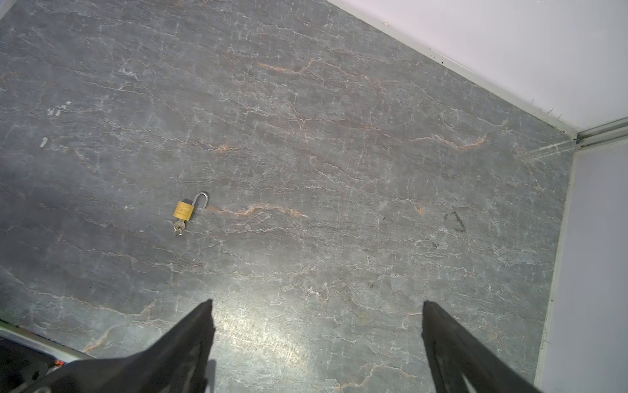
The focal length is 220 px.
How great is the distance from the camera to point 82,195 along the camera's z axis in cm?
34.7

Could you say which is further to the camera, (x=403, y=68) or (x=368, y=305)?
(x=403, y=68)

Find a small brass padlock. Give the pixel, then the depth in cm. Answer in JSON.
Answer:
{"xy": [184, 210], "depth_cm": 35.5}

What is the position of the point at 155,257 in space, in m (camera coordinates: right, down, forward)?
(-0.257, 0.101, 0.348)

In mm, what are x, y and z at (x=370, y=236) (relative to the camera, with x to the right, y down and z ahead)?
(97, 82, 403)

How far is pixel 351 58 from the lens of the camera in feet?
1.488

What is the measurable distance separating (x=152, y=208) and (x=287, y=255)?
0.761 ft

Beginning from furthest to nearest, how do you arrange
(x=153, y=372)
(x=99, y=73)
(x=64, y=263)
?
(x=99, y=73) > (x=64, y=263) > (x=153, y=372)

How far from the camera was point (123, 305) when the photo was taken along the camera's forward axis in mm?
333

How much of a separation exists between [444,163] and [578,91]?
0.324m

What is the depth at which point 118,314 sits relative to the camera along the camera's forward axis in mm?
330

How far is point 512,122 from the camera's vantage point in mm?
488

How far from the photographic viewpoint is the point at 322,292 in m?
0.376

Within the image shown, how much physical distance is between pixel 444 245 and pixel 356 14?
1.579 feet

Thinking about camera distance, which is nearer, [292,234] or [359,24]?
[292,234]

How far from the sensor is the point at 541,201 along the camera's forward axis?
46.9cm

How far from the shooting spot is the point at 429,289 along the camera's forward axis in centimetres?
40.4

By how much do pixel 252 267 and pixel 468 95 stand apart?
55.2cm
